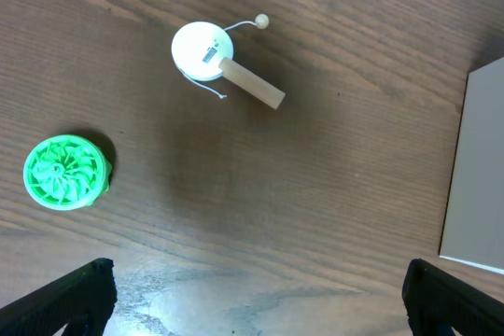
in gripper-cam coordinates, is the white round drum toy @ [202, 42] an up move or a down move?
up
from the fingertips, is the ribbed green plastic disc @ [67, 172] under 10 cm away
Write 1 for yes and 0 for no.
0
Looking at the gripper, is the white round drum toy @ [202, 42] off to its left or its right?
left
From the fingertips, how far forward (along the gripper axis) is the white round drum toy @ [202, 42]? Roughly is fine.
about 19 cm
